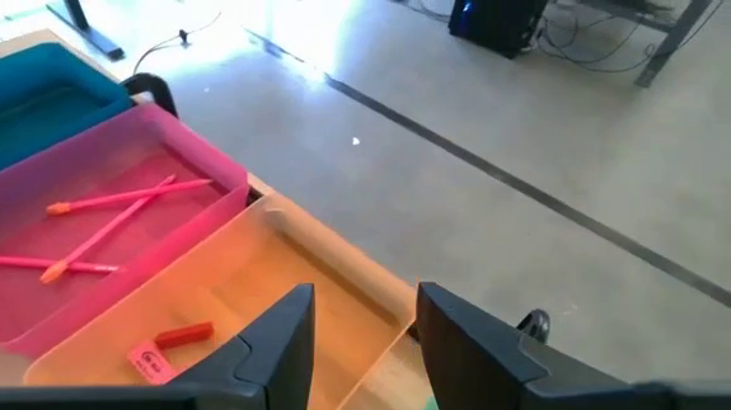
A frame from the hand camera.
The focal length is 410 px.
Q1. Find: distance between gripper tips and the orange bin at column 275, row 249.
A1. 34.6 centimeters, roughly.

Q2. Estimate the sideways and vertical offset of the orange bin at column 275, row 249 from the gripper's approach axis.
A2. You'd move 7.4 centimeters left and 12.1 centimeters down.

